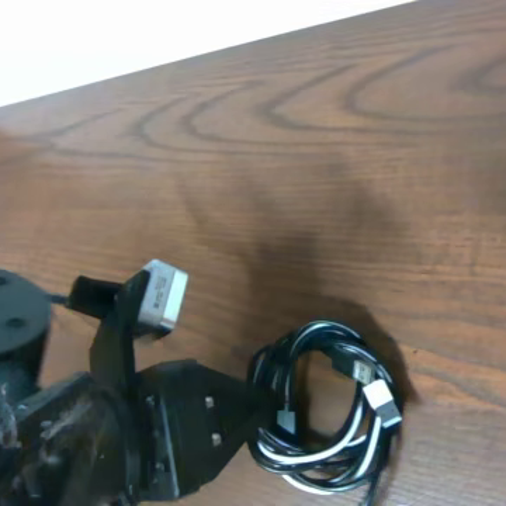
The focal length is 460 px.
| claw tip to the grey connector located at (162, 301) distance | 0.196 meters. |
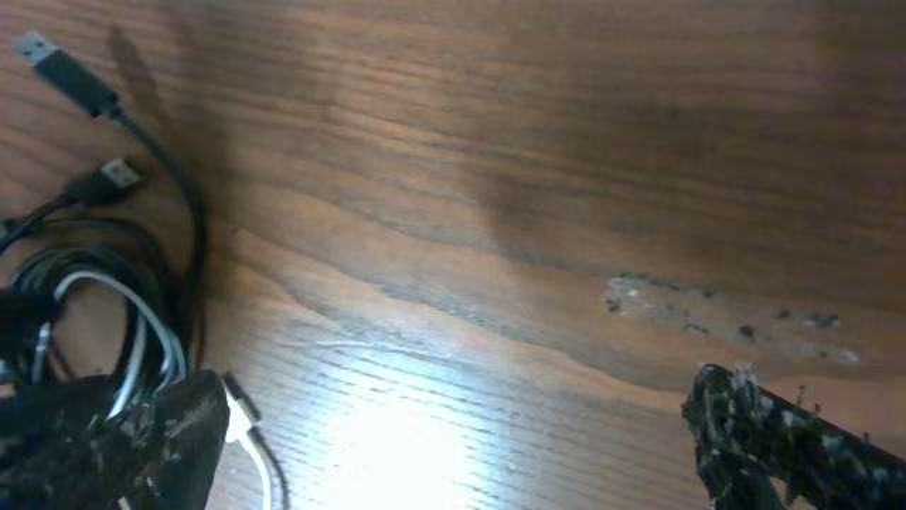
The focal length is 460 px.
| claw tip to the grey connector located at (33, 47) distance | 0.267 meters. |
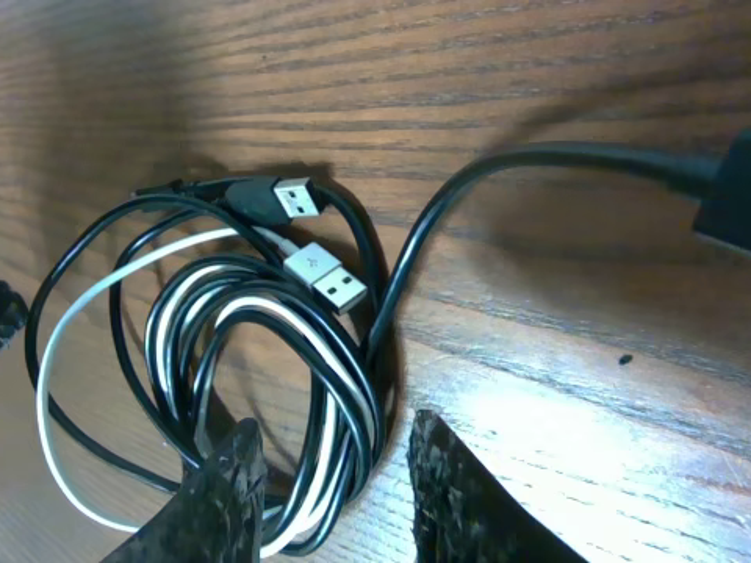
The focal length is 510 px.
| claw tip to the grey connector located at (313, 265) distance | 0.074 meters. |
